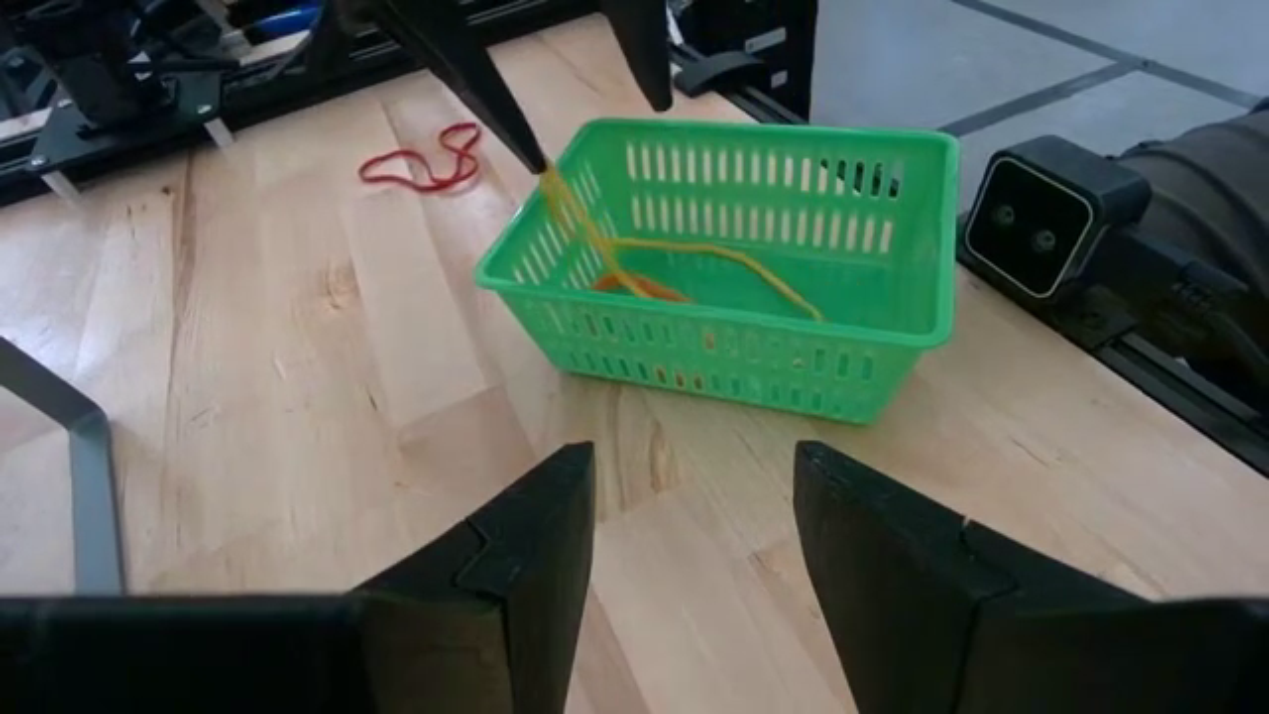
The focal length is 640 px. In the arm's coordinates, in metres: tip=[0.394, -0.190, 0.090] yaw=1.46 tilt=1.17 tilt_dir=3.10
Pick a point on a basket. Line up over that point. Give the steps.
Basket: at (734, 258)
Going straight down, the gripper lands at: (742, 687)
Error right in the picture ≈ 0.018 m
Error up in the picture ≈ 0.175 m
Picture right, in the arm's axes = (cos(yaw), sin(yaw)) = (cos(1.46), sin(1.46)) = (0.111, 0.994)
Picture up, in the arm's axes = (-sin(yaw), cos(yaw)) = (-0.994, 0.111)
Move = error right × picture right + error up × picture up = 0.018 × (0.111, 0.994) + 0.175 × (-0.994, 0.111) = (-0.172, 0.037) m
Goal = tip + move = (0.394, -0.190) + (-0.172, 0.037) = (0.222, -0.153) m
Distance to move = √((-0.172)² + 0.037²) = 0.176 m
Already lined up (within 0.02 m)? 0.176 ≥ 0.02, so no
